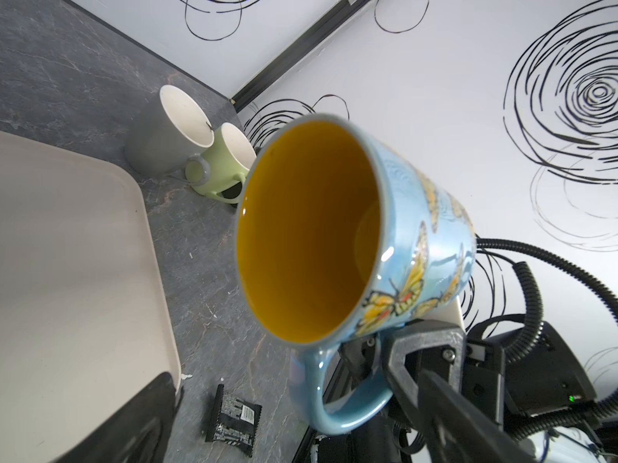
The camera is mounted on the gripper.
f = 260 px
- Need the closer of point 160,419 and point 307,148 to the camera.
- point 160,419
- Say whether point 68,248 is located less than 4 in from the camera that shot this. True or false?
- false
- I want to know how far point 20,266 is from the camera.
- 8.1 in
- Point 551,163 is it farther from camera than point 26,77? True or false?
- true
